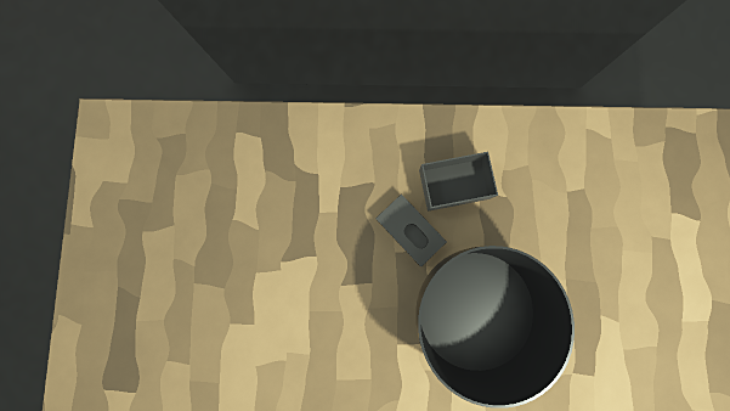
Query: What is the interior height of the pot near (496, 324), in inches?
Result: ~5.1 in
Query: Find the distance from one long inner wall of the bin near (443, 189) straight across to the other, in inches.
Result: ~2.5 in
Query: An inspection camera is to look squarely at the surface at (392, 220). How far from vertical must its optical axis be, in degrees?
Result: ~0 deg
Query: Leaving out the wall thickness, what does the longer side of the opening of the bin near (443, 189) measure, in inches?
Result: ~3.8 in
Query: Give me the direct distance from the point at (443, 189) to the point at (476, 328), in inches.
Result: ~8.6 in
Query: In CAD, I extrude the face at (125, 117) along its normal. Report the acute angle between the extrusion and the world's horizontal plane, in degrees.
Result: ~90 deg
